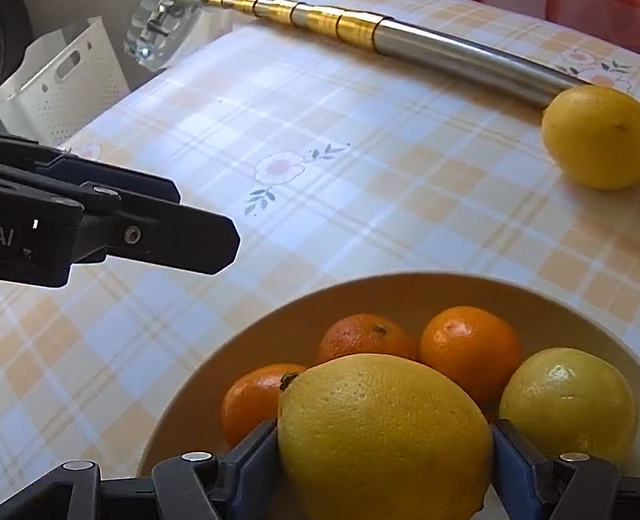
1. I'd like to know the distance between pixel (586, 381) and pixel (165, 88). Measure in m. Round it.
0.40
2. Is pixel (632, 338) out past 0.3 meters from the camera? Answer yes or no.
no
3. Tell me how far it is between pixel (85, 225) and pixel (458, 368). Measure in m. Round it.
0.13
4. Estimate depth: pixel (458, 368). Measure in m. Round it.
0.18
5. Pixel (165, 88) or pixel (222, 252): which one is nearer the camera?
pixel (222, 252)
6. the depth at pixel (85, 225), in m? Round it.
0.13
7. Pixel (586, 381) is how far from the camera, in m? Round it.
0.15
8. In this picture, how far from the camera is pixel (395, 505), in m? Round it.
0.11
